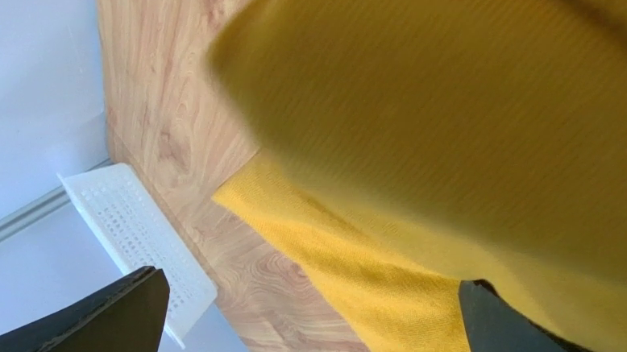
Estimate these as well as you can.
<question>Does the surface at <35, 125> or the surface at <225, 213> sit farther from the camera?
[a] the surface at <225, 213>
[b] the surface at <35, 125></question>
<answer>b</answer>
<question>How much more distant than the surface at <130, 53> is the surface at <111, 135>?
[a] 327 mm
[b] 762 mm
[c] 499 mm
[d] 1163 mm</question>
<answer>a</answer>
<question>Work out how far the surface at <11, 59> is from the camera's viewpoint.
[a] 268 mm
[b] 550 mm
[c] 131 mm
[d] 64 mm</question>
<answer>b</answer>
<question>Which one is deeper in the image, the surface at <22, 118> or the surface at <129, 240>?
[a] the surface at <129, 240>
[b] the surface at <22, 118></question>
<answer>a</answer>
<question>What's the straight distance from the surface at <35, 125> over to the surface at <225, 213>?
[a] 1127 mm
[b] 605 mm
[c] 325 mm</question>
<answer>c</answer>
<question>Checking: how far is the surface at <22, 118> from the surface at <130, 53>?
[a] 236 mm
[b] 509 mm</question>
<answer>a</answer>
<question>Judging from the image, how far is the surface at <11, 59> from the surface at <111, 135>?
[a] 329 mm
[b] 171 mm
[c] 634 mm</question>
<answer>a</answer>
